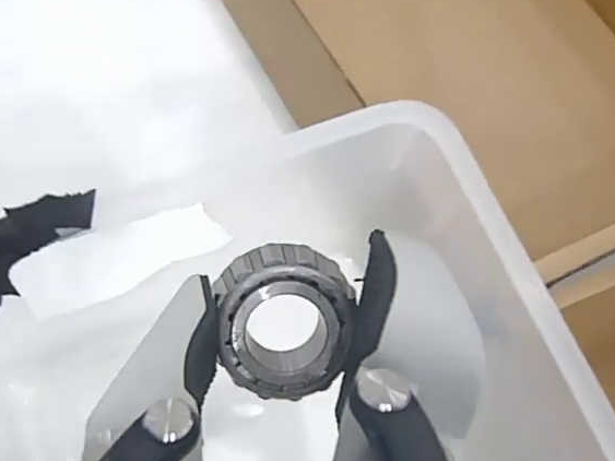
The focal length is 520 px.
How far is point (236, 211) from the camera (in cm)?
18.0
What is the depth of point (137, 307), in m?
0.242
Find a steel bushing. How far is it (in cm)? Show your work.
Location: (273, 269)
Opposite edges: (284, 244), (284, 398)
Span in pixels = 398 - 244 = 154 px
Physical span ≈ 3.8 cm
Depth = focal length * physical span / span in pixels = 520 * 3.8 / 154 = 12.8 cm
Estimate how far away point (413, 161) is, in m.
0.174
